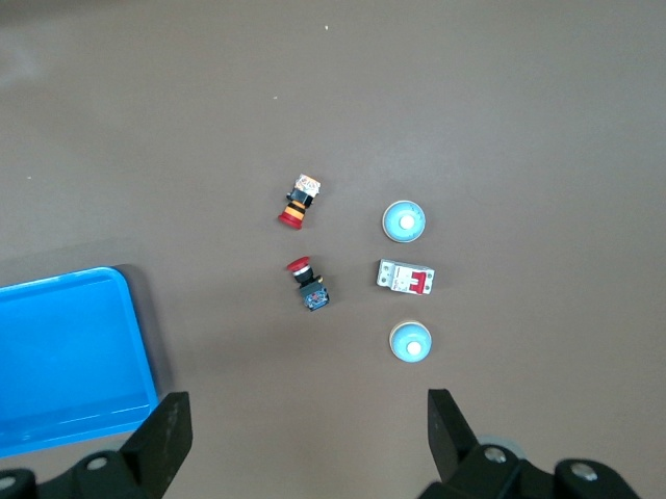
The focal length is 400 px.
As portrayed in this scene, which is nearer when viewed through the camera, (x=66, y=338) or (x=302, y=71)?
(x=302, y=71)

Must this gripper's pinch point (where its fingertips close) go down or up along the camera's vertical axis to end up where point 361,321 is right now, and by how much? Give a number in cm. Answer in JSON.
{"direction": "down", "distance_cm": 5.2}

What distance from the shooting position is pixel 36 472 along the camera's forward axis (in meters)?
0.673

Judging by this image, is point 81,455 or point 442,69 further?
point 81,455

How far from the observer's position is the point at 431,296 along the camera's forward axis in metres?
0.630

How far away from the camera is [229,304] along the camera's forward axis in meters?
0.636

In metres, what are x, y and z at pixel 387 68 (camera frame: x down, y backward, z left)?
(-0.273, -0.596, -0.078)

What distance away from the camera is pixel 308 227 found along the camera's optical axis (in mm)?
623

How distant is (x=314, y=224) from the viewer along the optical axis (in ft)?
2.042

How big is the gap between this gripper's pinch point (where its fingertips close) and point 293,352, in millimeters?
493

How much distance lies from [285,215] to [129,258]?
0.860 ft

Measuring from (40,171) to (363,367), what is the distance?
0.594 metres

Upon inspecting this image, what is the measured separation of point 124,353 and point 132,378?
43 mm

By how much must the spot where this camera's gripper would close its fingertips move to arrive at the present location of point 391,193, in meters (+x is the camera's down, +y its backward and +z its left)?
(-0.147, -0.452, -0.097)

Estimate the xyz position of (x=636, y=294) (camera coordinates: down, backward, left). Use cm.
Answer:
(6.8, -62.2, -46.9)

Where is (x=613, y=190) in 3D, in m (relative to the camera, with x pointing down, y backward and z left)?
(-0.092, -0.607, -0.423)

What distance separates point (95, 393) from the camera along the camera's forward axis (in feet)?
2.140

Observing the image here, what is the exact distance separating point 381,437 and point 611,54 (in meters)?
0.683

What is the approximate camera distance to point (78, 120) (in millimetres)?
613

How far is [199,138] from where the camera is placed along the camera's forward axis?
2.007ft

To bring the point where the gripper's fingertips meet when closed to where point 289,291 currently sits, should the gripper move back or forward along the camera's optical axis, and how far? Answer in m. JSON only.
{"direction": "forward", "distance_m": 0.469}

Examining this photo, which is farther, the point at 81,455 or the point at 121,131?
the point at 81,455

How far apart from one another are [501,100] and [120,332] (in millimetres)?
691

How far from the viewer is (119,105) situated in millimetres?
610

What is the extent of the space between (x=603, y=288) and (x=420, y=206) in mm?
313
